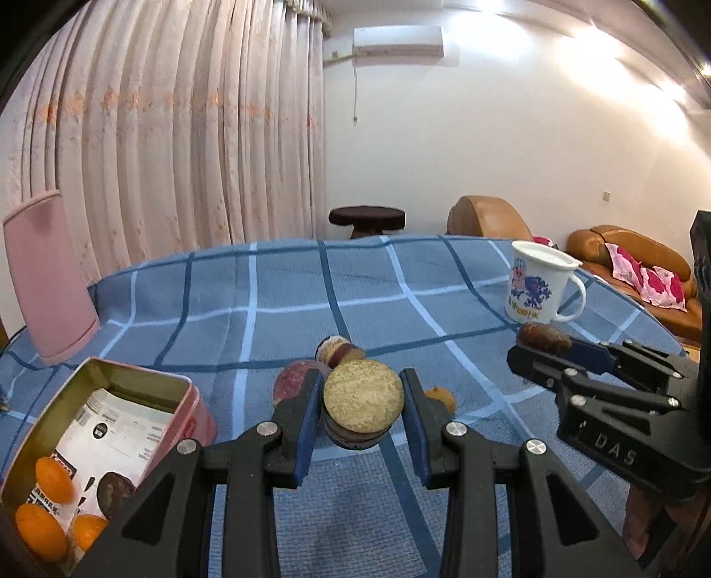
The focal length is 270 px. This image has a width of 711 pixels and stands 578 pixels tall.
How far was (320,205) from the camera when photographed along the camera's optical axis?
7.861 ft

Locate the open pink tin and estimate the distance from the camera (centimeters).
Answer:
(196, 409), 14.9 centimeters

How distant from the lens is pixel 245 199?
143.7 centimetres

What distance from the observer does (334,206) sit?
2.54 metres

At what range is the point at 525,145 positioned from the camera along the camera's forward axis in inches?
72.89

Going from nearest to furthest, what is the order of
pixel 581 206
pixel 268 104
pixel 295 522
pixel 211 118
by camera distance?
pixel 295 522 < pixel 211 118 < pixel 268 104 < pixel 581 206

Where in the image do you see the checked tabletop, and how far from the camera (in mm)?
(285, 294), 357 mm

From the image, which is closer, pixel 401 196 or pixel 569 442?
pixel 569 442

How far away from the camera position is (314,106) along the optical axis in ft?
6.23

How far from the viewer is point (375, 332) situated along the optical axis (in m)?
0.30

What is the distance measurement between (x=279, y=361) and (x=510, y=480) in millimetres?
224

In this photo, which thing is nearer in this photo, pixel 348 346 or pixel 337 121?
pixel 348 346

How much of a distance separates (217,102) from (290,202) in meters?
1.09

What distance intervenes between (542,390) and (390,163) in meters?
2.51

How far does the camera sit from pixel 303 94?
170.5 centimetres

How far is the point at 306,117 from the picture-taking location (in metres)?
1.85

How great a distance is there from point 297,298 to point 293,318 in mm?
42

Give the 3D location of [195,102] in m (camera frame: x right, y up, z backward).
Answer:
(-0.800, 1.002, -0.883)

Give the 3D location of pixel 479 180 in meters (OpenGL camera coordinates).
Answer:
(1.114, 1.156, -2.153)
